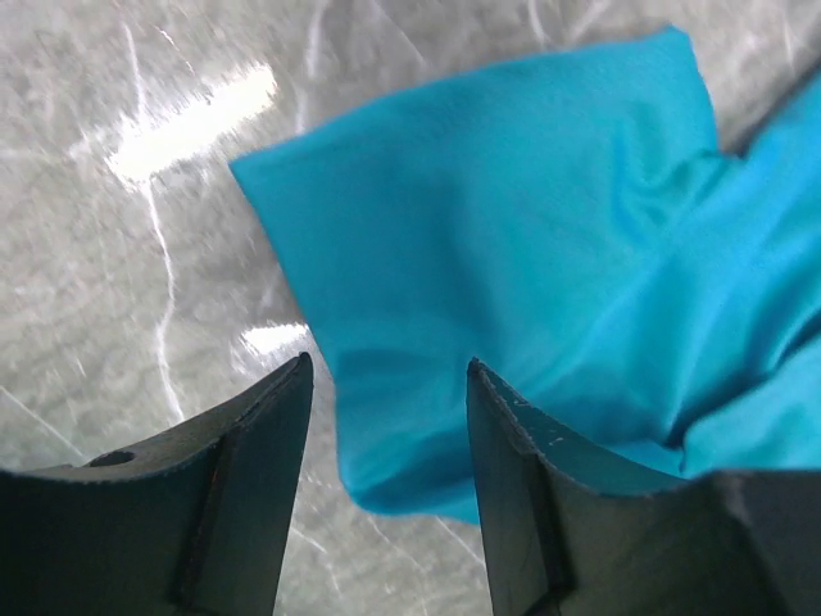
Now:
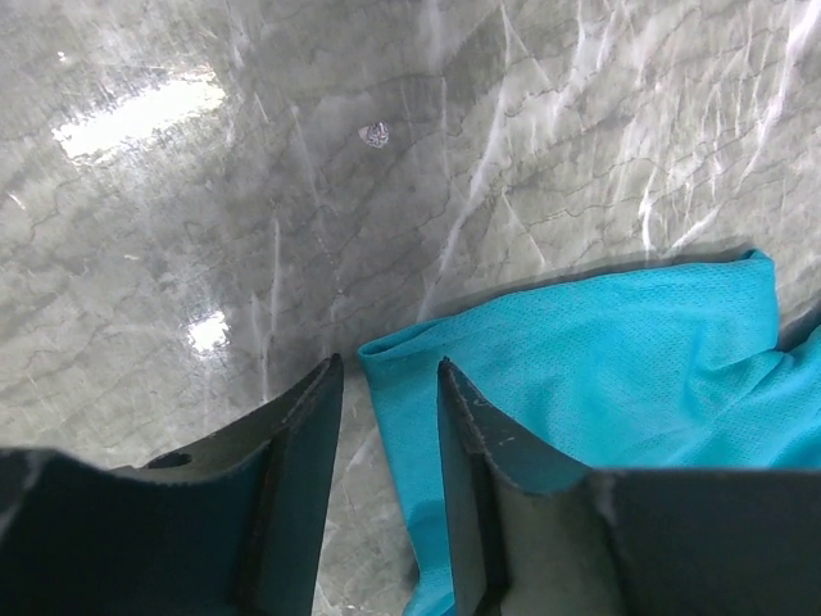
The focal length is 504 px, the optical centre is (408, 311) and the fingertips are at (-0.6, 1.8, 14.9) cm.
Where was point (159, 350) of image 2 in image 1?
[42, 178]
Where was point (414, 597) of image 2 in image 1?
[340, 441]
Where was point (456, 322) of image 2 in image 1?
[342, 143]
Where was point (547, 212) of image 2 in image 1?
[413, 1]
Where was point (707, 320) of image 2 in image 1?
[627, 118]
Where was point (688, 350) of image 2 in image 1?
[611, 158]
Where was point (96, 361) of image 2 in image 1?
out of view
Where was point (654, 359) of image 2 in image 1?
[573, 170]
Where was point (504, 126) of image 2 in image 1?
out of view
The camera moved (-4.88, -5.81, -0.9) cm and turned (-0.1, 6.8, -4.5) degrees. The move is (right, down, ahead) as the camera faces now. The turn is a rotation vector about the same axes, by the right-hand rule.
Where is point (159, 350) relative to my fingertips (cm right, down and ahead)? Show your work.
In image 1: (42, 178)
Lens distortion: small
Corrected for the turn = (42, 178) rotated by (0.1, -6.8, 4.5) degrees = (-45, 130)
Parallax in y = 130 − 350 = -220 px
Pixels from centre = 130 − 311 = -181 px
Depth = (focal length × move down − pixels from centre × move ahead) ÷ parallax = (504 × (-5.81) − (-181) × (-0.9)) ÷ (-220) = (-2928.24 − 162.9) ÷ (-220) = -3091.14 ÷ (-220) = 14.1 cm
Right of the camera = (x − centre x) × depth ÷ focal length = (159 − 408) × 14.1 ÷ 504 = -7.0 cm
Down from the camera = (y − centre y) × depth ÷ focal length = (350 − 311) × 14.1 ÷ 504 = 1.1 cm
From the fingertips = (right, down, depth) − fingertips = (-7.0, 1.1, 14.1) − (-0.6, 1.8, 14.9) = (-6.4, -0.7, -0.8) cm
Between the fingers? no
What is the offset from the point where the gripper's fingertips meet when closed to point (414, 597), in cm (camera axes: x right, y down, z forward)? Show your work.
In image 1: (340, 441)
Lens distortion: small
Corrected for the turn = (340, 441) rotated by (0.1, -6.8, 4.5) degrees = (268, 435)
Parallax in y = 435 − 597 = -162 px
Pixels from centre = 435 − 311 = 124 px
Depth = (focal length × move down − pixels from centre × move ahead) ÷ parallax = (504 × (-5.81) − 124 × (-0.9)) ÷ (-162) = (-2928.24 − (-111.6)) ÷ (-162) = -2816.64 ÷ (-162) = 17.4 cm
Right of the camera = (x − centre x) × depth ÷ focal length = (414 − 408) × 17.4 ÷ 504 = 0.2 cm
Down from the camera = (y − centre y) × depth ÷ focal length = (597 − 311) × 17.4 ÷ 504 = 9.9 cm
From the fingertips = (right, down, depth) − fingertips = (0.2, 9.9, 17.4) − (-0.6, 1.8, 14.9) = (0.8, 8.1, 2.5) cm
Between the fingers? no
